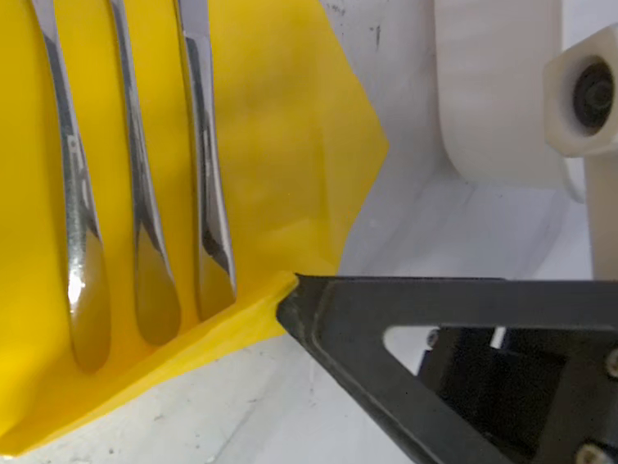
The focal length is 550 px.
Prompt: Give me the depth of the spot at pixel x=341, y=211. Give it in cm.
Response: Approximately 26.3cm.

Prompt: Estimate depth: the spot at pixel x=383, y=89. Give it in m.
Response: Roughly 0.286m from the viewpoint.

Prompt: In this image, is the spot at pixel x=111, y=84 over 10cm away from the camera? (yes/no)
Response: yes

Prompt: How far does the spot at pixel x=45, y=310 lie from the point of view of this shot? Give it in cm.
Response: It's roughly 15.2cm from the lens.

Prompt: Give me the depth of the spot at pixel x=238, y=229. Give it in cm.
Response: Looks like 21.1cm.

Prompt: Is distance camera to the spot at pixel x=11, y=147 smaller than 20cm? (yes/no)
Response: yes

